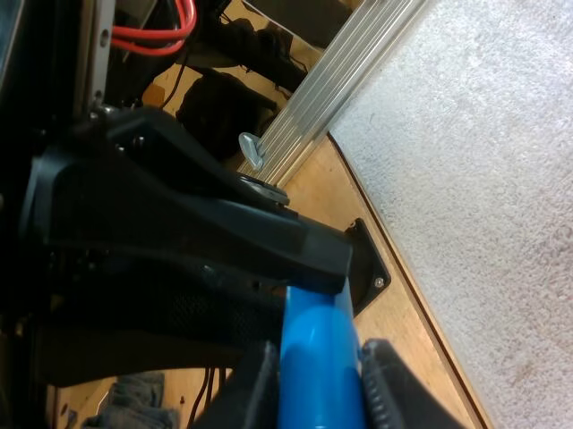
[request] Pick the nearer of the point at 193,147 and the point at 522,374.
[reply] the point at 193,147
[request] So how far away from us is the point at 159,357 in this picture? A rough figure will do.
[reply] ~15 centimetres
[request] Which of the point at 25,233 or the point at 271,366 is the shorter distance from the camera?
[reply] the point at 271,366
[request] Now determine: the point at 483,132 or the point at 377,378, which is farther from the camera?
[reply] the point at 483,132
